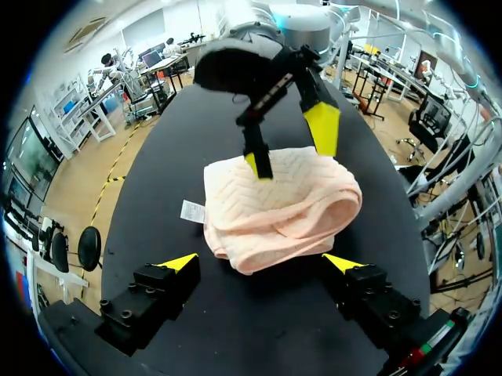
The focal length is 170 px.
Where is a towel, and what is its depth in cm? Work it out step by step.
Pixel: (274, 208)
Opposite edges: (268, 154), (293, 257)
Size in the image = √((293 - 268)² + (257 - 154)²) = 106 px
Real size ≈ 12.2 cm
Depth = focal length · real size / size in the image = 170 · 12.2 / 106 = 19.6 cm
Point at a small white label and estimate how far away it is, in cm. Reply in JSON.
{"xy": [191, 211], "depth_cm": 24.0}
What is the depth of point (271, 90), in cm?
14.4
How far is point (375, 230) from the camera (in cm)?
23.4
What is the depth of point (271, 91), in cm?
14.5
